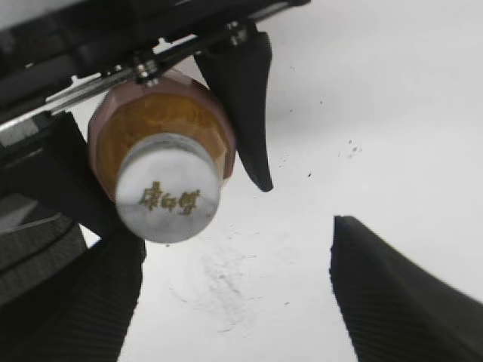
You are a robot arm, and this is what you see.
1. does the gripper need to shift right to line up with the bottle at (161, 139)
no
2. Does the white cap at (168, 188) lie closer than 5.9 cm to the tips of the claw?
yes
